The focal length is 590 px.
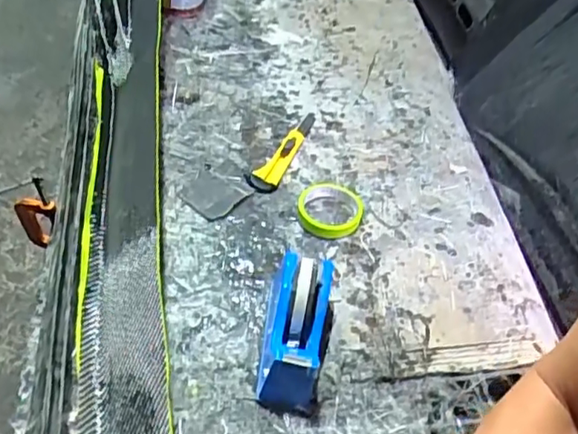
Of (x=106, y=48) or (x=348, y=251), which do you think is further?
(x=106, y=48)

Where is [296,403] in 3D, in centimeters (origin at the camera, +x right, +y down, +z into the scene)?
(0.8, 20.5, 65.1)

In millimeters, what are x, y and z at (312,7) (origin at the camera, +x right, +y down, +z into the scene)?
(48, -429, 1215)

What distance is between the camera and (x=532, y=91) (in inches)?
65.23

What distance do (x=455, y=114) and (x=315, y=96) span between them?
245 millimetres

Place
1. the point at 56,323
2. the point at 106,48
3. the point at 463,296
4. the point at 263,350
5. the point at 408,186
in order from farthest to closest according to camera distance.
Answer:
1. the point at 106,48
2. the point at 408,186
3. the point at 463,296
4. the point at 263,350
5. the point at 56,323

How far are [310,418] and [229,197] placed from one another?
1.129ft

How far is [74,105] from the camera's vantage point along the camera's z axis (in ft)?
2.871

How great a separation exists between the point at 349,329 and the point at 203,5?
2.672ft

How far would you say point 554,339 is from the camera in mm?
736

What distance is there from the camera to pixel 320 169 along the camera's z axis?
0.914 metres

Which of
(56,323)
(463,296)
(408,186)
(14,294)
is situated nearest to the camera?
(56,323)

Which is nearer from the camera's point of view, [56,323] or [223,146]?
[56,323]

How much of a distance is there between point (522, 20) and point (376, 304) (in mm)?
1207

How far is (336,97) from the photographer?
1.041 meters

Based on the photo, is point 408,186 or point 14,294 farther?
point 14,294

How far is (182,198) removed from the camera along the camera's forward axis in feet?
2.789

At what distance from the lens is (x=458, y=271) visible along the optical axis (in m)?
0.793

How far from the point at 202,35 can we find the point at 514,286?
29.38 inches

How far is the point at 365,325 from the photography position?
72.9 centimetres

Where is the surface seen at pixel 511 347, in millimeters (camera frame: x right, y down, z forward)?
(271, 159, 723)

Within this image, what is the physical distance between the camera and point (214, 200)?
837mm

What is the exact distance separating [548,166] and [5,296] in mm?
1518
